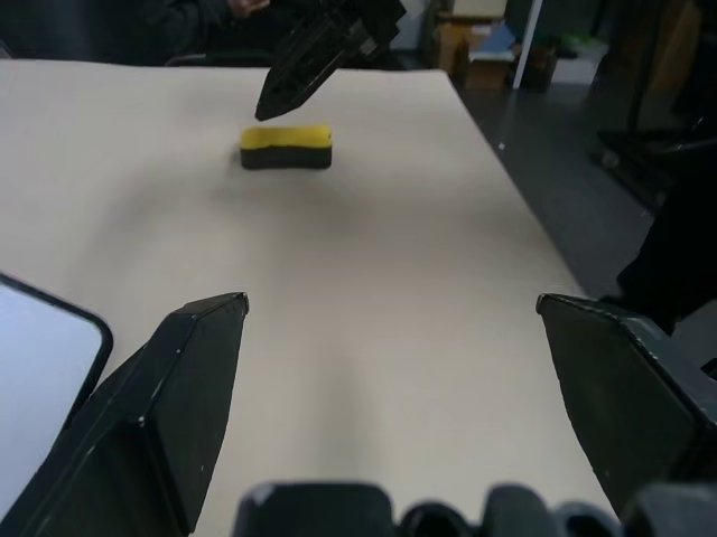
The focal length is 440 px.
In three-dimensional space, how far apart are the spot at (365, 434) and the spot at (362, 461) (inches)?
0.4 inches
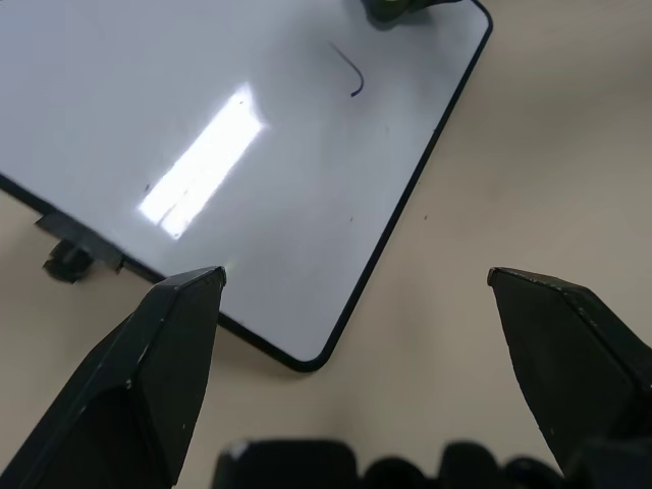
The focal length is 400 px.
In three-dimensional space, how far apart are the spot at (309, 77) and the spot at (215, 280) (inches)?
4.4 inches
